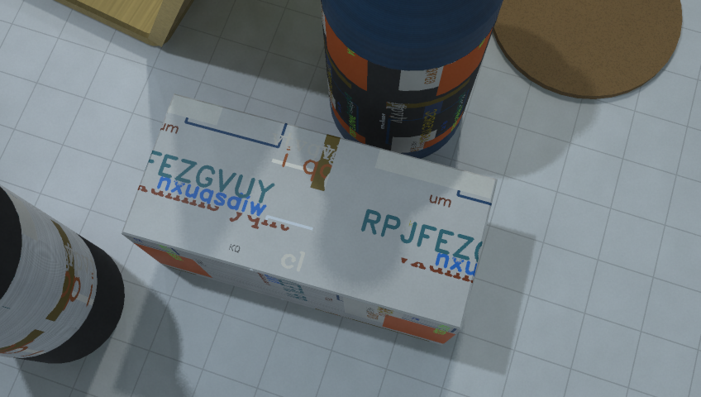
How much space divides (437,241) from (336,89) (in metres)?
0.086

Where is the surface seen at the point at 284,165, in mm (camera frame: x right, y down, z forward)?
(-27, -14, 305)

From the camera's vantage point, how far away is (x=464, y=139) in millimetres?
382

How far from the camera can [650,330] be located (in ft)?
1.164

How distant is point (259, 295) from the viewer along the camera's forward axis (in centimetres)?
36.1

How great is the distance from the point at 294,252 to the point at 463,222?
68 mm

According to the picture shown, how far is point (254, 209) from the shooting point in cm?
30.0

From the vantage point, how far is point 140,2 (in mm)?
391

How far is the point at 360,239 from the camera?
0.296 meters

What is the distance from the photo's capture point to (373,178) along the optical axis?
0.995ft

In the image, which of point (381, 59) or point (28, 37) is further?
point (28, 37)

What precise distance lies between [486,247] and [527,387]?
2.67 inches

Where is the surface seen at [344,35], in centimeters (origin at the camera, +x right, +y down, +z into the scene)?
(-0.2, -5.9, 27.3)

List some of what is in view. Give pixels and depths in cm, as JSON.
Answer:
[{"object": "box", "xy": [312, 218], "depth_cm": 29.9}]

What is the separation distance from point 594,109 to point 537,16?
0.189 feet

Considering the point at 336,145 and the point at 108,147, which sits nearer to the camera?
the point at 336,145

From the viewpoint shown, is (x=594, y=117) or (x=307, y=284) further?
(x=594, y=117)

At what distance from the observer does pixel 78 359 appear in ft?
1.160
